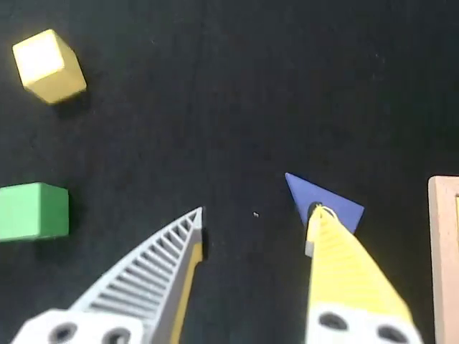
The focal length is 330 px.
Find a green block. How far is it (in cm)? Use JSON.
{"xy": [32, 209], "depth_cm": 18.1}
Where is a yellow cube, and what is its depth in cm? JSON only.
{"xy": [49, 64], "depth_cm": 20.8}
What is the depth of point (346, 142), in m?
0.198
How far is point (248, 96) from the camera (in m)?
0.213
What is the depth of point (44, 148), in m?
0.222
